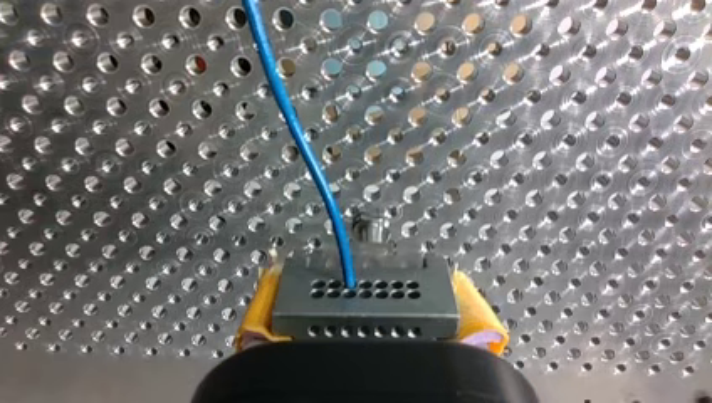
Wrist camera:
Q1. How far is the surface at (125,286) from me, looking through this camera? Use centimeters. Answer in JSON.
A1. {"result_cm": 28.5}

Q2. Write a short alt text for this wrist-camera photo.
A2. A blue cable runs down to a grey metal piece with holes, in front of a shiny perforated metal surface.

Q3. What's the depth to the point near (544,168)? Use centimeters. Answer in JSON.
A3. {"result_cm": 24.3}

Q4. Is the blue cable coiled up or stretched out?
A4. Stretched out, slightly curved

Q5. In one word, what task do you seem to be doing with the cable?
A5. Threading

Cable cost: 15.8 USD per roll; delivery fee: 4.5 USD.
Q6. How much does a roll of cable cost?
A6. A roll of cable costs 15.8 USD.

